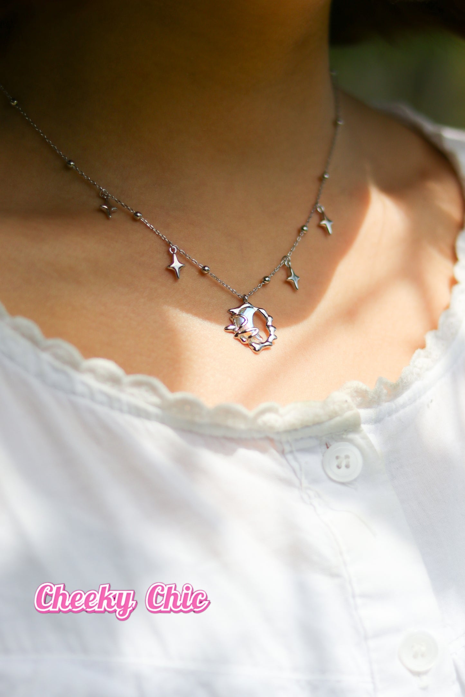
1. For my lab report, what is the width of the star on moon pendant seen at <249, 328>, in inches? Digits only.
0.6
2. depth of the star on moon pendant seen at <249, 328>
(Unit: inches) Digits only.
10.1
